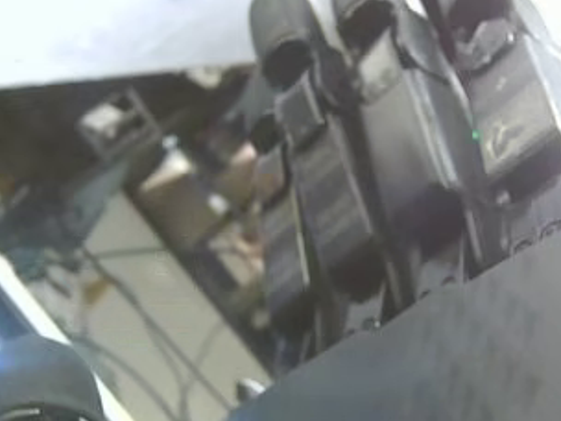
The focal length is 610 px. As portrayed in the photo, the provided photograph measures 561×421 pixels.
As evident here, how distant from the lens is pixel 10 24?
13.70 inches

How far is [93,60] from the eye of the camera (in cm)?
43.8

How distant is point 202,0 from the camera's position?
47.2 centimetres

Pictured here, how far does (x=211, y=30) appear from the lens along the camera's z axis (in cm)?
52.7

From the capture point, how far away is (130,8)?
412 millimetres
